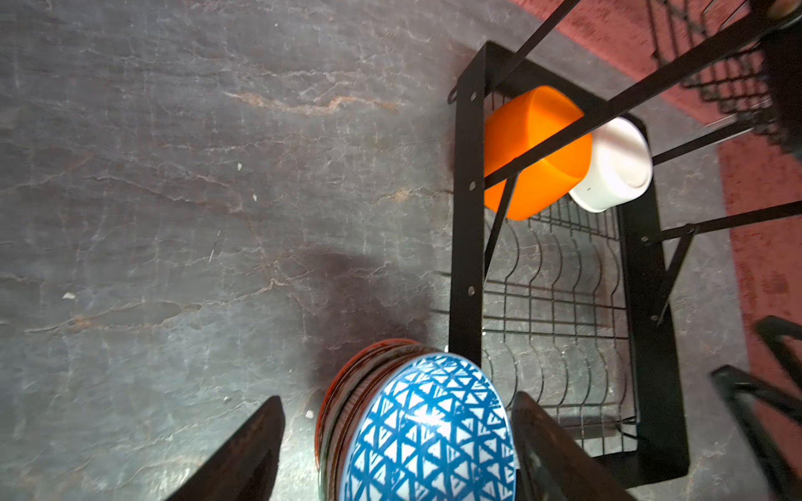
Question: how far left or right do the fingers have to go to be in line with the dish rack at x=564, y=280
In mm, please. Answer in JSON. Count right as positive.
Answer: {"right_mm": 205}

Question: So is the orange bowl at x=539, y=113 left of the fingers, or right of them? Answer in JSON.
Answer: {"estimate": "right"}

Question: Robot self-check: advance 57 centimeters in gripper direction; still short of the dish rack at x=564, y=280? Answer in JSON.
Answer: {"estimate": false}

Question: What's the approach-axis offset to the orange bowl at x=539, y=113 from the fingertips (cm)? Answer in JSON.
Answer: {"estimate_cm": 21.9}

